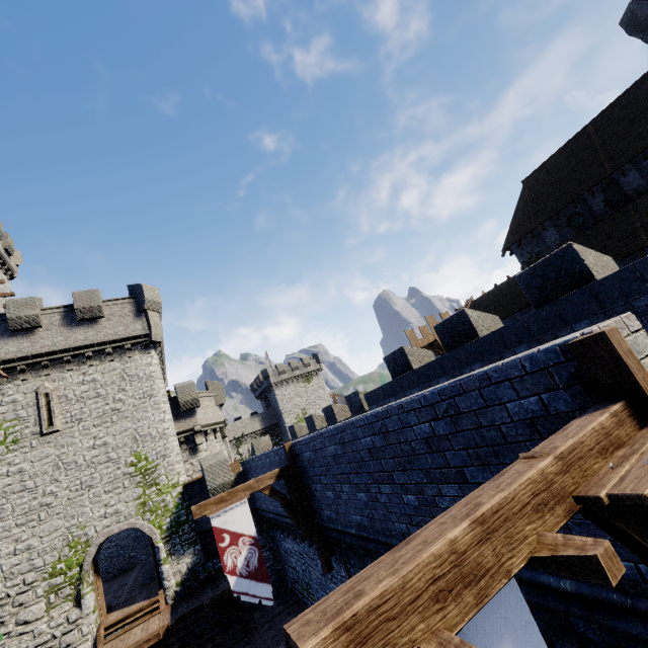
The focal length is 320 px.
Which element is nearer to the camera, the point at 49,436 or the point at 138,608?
the point at 138,608

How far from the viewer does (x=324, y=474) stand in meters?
9.17

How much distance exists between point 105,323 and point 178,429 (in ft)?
28.8

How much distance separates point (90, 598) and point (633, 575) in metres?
20.8

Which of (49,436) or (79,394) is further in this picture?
(79,394)

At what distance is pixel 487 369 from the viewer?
4.15 meters

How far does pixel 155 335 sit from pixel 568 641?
2187cm

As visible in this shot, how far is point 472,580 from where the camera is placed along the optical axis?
1597mm

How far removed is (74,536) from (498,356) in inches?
808

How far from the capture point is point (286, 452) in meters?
11.1

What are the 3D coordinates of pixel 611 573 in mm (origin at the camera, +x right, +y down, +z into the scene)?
(1308, 1137, 1477)

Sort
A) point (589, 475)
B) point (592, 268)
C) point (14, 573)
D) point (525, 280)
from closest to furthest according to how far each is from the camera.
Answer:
point (589, 475) < point (592, 268) < point (525, 280) < point (14, 573)

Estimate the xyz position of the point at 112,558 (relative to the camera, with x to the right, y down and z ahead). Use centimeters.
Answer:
(-1894, 2102, 2906)

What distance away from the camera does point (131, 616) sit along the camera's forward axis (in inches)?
611

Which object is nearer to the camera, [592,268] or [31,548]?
[592,268]

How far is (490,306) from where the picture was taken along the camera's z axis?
3152 centimetres

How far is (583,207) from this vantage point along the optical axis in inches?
1014

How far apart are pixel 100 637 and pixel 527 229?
128 ft

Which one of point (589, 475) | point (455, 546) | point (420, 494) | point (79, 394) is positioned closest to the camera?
point (455, 546)

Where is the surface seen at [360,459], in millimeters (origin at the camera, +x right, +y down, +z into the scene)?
(829, 3031, 7266)

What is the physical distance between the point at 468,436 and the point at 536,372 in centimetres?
148

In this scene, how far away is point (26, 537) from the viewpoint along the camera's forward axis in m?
15.1

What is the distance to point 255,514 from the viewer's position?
707 inches
